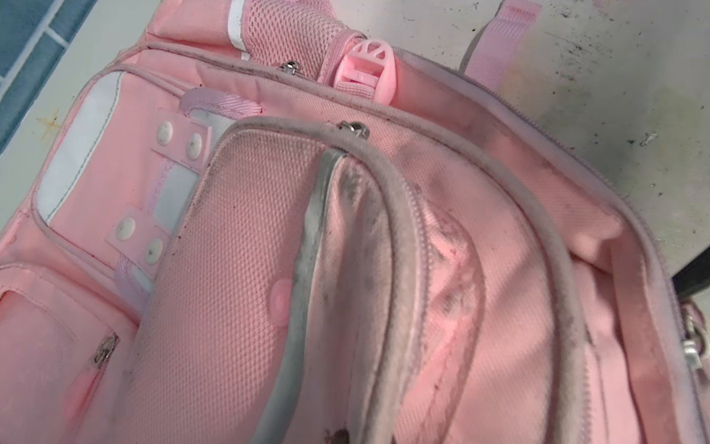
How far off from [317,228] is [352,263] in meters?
0.019

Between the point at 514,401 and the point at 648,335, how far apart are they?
50 mm

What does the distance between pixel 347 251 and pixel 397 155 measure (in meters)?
0.049

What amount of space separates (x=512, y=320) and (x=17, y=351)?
0.948 ft

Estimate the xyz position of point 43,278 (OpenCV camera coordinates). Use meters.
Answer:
(-0.206, 0.034, 0.256)

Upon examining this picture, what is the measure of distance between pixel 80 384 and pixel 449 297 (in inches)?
9.87

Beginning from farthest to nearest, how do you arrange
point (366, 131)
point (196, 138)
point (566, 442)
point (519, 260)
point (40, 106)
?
point (40, 106) → point (196, 138) → point (366, 131) → point (519, 260) → point (566, 442)

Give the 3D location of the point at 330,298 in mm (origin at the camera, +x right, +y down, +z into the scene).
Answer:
(-7, 20, 105)

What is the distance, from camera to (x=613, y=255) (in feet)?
0.380

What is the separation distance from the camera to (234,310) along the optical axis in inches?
5.05

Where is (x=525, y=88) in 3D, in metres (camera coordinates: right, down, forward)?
(0.116, -0.085, 0.261)

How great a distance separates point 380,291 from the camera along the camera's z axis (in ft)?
0.288

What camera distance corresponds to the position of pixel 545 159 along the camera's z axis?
0.129 m

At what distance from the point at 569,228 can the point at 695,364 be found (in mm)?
46

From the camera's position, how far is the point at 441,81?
0.535 feet

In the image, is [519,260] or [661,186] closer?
[519,260]

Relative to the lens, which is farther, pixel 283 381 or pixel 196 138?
pixel 196 138

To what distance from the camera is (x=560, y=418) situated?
0.269 feet

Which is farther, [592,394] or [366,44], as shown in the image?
[366,44]

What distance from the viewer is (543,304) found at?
0.309ft

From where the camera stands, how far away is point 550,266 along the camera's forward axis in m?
0.099

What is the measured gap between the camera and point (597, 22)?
26.3 centimetres

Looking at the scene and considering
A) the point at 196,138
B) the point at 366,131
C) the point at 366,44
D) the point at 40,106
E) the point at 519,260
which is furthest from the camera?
the point at 40,106
